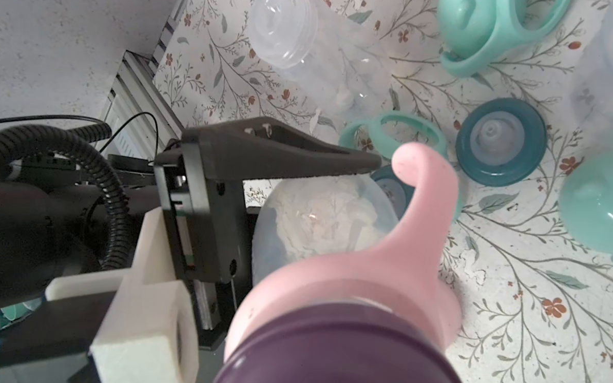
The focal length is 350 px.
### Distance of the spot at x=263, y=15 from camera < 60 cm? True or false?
True

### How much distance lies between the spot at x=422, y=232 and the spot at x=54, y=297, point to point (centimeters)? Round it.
13 cm

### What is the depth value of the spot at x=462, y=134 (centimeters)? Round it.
28 cm

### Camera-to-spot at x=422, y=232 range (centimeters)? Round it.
11 cm

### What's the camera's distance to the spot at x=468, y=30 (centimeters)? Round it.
27 cm

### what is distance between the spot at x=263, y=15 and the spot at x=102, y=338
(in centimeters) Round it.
22 cm

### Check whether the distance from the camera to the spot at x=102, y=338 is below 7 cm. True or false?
False

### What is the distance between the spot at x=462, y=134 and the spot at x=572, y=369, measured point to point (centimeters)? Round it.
19 cm

